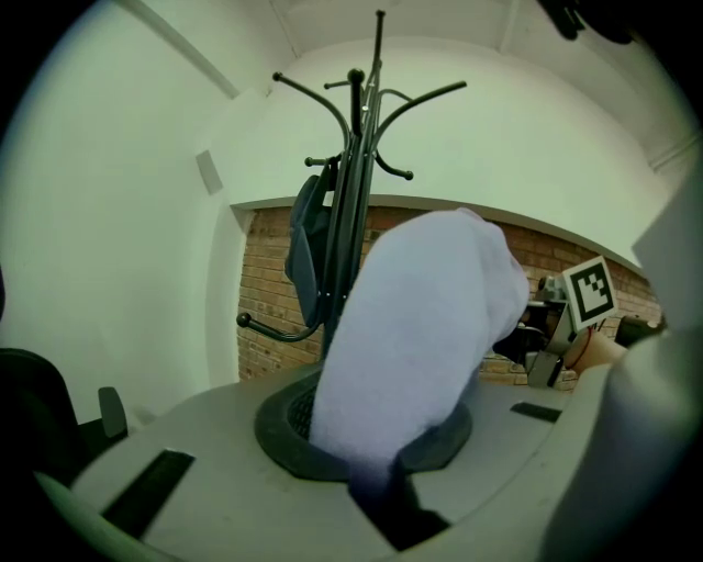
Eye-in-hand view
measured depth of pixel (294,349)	731 mm.
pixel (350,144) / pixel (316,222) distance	145 mm.
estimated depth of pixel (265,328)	214 mm.
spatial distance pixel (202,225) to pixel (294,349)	808 mm.
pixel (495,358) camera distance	514 mm.
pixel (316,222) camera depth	257 mm.
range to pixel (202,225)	673 mm.
